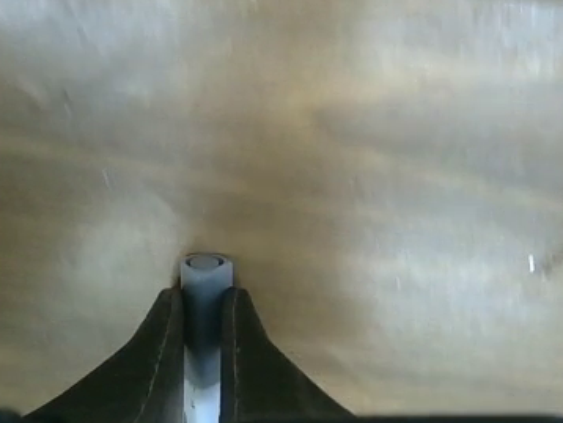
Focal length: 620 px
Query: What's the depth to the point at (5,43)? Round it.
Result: Around 13 centimetres
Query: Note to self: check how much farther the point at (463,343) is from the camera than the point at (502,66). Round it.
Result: Around 2 centimetres
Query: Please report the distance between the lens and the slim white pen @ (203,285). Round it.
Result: Around 14 centimetres
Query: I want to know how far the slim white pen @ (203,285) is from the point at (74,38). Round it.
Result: Around 6 centimetres
